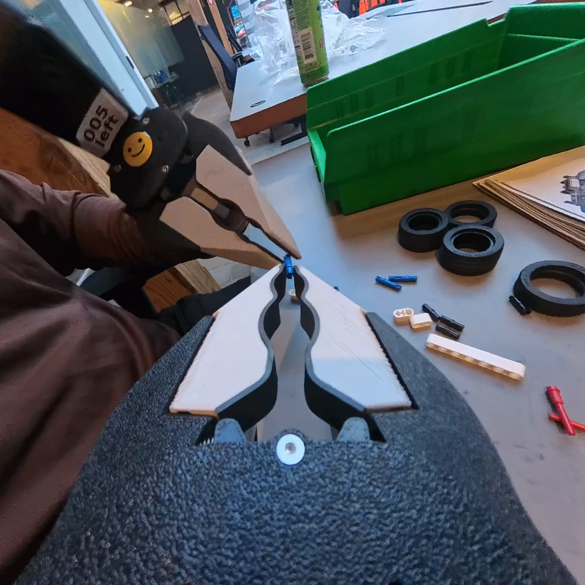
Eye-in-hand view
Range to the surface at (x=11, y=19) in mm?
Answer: Roughly 101mm.
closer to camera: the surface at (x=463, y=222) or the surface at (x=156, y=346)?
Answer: The surface at (x=463, y=222) is closest.
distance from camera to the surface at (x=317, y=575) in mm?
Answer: The camera is 37mm from the surface at (x=317, y=575).
